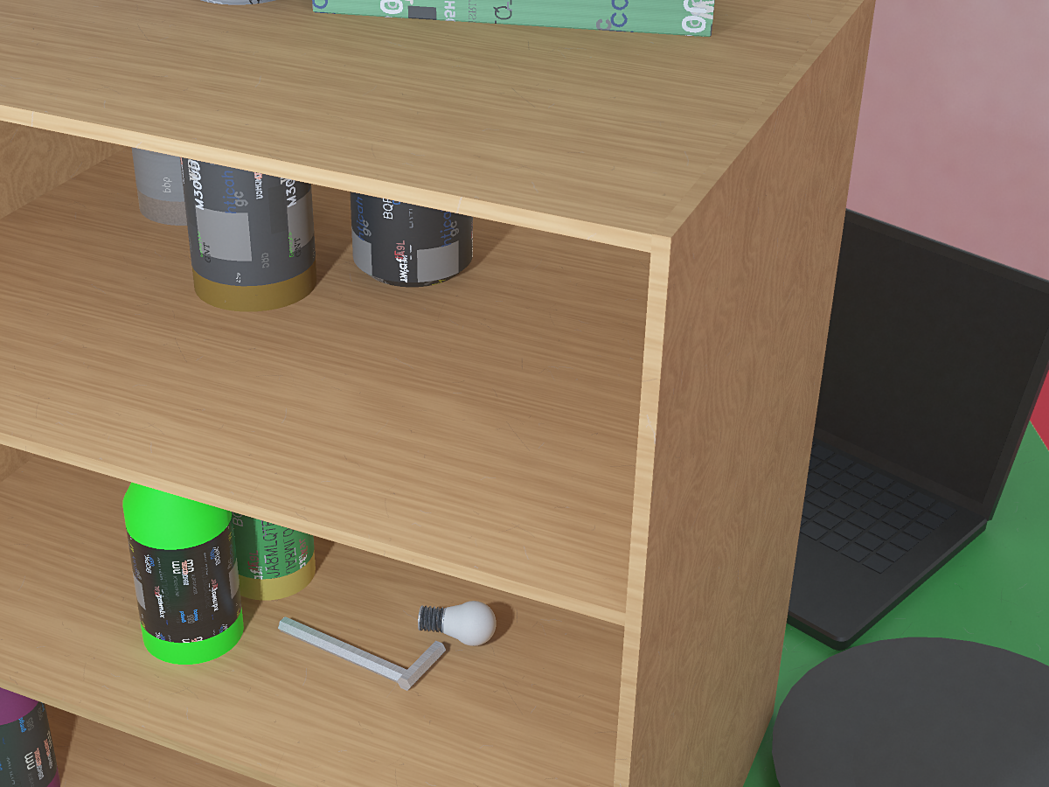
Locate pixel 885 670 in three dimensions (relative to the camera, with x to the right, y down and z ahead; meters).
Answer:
(0.245, 0.188, 1.015)

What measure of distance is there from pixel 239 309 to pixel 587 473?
0.23 m

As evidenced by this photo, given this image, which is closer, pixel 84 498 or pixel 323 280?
pixel 323 280

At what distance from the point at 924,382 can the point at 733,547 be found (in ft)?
1.73

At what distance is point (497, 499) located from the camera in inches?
25.06

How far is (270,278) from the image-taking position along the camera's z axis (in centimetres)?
76.6

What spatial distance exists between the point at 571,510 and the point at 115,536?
1.166ft

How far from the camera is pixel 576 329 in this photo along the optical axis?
76.4 cm

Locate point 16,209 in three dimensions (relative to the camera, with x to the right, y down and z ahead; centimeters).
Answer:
(-29.7, -10.8, 87.3)

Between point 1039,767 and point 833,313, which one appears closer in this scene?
point 1039,767

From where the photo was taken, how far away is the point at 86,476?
0.92m

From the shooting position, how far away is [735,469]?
2.230 ft

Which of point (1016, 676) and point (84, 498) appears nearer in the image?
point (84, 498)

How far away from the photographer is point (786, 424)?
2.563 feet

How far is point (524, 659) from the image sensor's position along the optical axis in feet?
2.59

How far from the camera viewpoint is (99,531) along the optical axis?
2.875 feet

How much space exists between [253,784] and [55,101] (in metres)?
0.49
